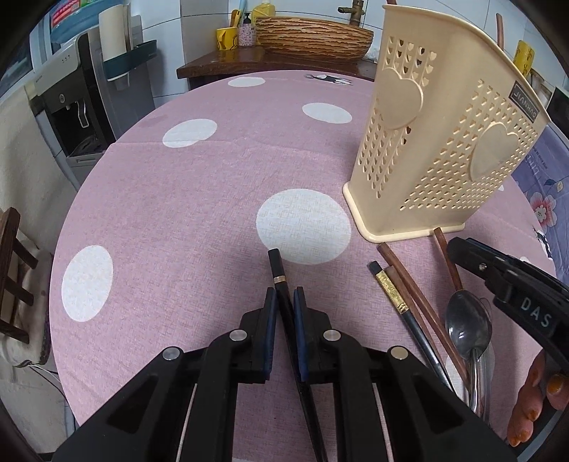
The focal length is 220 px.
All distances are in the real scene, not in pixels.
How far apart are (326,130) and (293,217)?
14.2 centimetres

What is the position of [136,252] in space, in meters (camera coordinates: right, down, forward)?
(-0.112, 0.010, 0.137)

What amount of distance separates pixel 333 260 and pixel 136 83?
0.81m

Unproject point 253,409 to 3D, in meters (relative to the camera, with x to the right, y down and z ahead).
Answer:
(-0.017, 0.094, 0.091)

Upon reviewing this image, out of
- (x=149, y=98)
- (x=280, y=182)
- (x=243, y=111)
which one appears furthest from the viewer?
(x=149, y=98)

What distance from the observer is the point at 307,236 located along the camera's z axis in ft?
0.50

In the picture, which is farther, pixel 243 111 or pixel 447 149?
pixel 243 111

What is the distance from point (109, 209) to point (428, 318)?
11.13 inches

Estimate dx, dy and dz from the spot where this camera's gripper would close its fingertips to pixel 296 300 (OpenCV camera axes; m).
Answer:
(0.006, -0.004, -0.026)

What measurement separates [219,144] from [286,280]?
16.2 cm

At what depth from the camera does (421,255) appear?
0.15 meters

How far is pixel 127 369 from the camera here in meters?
0.09

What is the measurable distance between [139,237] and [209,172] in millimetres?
85

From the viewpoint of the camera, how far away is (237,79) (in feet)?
1.11

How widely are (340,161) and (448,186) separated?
11.5 cm

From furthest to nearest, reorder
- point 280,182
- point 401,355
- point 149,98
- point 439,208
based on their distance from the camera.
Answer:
1. point 149,98
2. point 280,182
3. point 439,208
4. point 401,355

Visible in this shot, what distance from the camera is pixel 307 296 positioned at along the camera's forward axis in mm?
130

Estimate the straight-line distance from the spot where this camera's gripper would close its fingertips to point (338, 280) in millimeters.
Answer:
36

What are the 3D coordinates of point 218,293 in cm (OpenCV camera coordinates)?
(-4.1, 3.4, 12.7)

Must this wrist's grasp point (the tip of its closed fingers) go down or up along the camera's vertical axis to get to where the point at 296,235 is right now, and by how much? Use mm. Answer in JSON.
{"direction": "up", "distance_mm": 37}

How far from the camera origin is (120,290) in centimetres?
12.0

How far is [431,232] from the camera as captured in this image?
6.17 inches

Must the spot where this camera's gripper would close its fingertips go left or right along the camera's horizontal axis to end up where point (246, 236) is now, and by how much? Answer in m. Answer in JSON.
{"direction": "left", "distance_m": 0.026}

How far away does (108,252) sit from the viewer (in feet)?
0.44

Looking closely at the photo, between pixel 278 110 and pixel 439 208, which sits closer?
pixel 439 208

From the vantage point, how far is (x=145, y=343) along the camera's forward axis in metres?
0.10

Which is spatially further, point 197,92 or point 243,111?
point 197,92
